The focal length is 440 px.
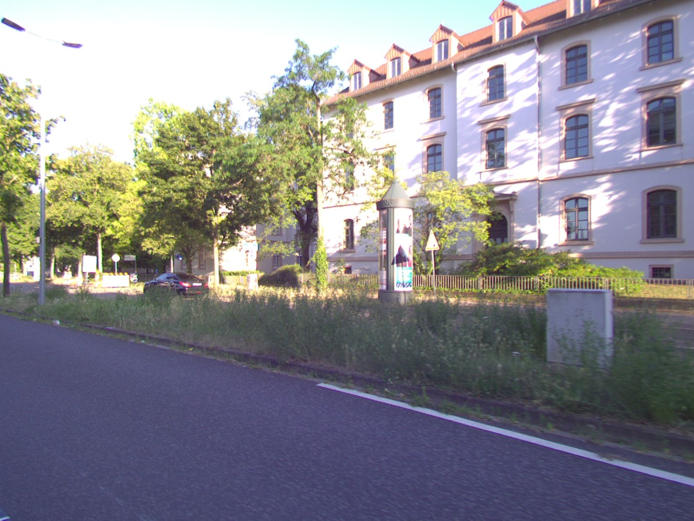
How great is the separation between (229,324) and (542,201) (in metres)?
20.9

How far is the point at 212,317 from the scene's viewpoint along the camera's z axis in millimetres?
8074

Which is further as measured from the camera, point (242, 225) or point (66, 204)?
point (66, 204)

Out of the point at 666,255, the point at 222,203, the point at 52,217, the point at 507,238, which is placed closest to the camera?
the point at 666,255

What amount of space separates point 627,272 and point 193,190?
2317 centimetres

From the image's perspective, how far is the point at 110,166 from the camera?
152 ft

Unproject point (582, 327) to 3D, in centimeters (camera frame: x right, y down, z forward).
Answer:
(256, 71, 504)

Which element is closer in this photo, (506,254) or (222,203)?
(506,254)

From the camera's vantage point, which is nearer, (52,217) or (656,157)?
(656,157)

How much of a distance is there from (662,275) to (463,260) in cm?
917

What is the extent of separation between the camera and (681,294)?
679 inches

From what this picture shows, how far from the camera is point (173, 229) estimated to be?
107 feet

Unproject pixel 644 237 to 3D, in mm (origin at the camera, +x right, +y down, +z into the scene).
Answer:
(13770, -1054, 21622)

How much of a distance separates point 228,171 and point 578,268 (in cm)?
1624

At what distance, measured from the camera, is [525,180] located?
24.4 metres

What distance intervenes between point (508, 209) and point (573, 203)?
6.97 metres

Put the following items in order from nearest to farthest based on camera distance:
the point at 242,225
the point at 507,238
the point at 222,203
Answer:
the point at 507,238
the point at 242,225
the point at 222,203

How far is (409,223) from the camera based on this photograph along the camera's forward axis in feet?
63.7

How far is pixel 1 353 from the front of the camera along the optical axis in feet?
23.7

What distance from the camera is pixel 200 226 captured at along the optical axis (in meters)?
30.9

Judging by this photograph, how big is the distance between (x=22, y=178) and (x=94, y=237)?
35.9 metres

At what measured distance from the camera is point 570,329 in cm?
512

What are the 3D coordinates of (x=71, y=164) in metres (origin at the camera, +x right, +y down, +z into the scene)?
(-11.28, -3.82, 17.31)
